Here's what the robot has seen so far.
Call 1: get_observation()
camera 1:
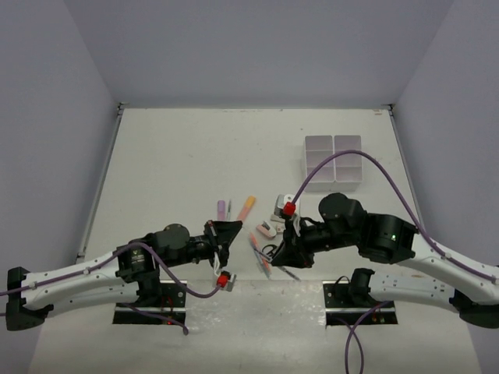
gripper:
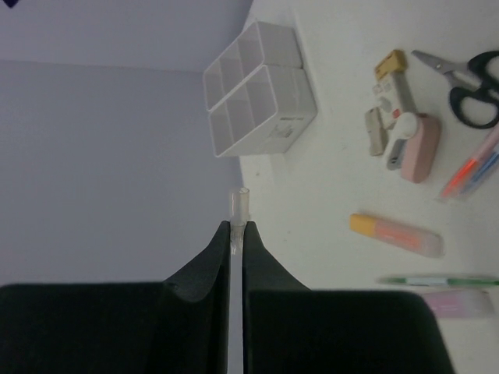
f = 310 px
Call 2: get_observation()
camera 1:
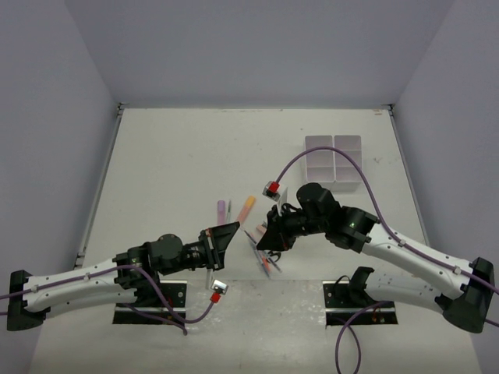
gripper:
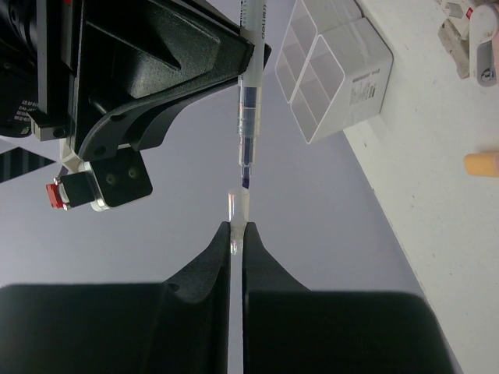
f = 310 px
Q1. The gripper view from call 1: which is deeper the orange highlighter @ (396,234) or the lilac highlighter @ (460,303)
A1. The orange highlighter

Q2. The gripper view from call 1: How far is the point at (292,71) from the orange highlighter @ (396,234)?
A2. 30.4 centimeters

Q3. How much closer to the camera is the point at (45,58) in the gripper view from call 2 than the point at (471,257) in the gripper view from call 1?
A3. 11.5 centimeters

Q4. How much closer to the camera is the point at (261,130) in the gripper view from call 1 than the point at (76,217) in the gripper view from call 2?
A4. 44.4 centimeters

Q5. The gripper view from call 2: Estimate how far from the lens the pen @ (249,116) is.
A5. 12.6 centimeters

